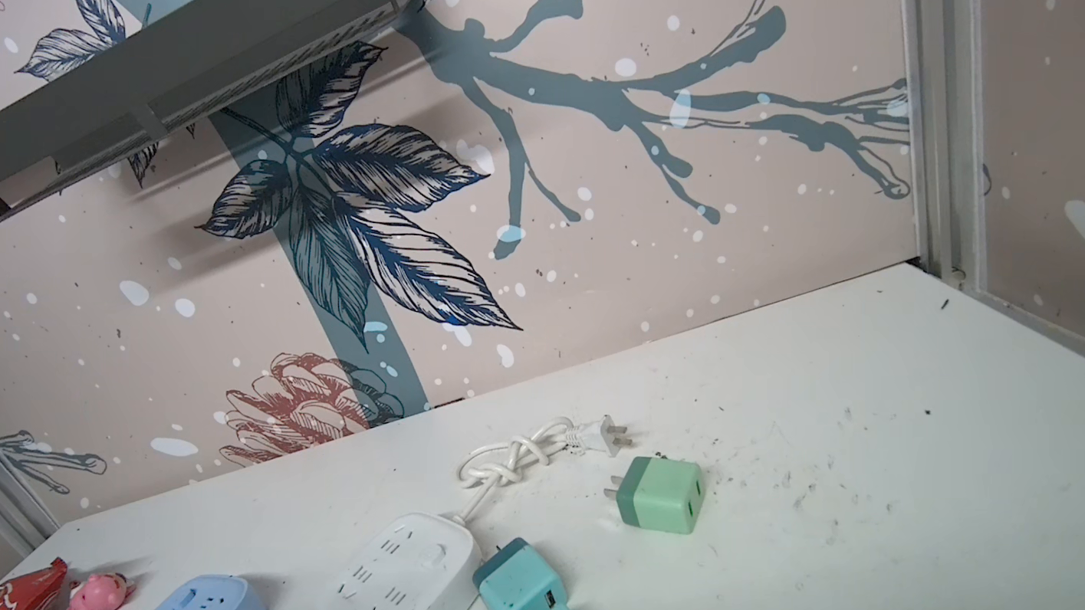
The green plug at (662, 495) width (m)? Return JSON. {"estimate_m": 0.054}
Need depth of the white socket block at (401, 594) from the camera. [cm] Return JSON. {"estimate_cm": 32.6}
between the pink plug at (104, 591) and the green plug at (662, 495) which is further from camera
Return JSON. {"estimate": "pink plug"}
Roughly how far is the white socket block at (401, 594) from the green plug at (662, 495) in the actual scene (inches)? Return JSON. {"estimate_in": 6.8}
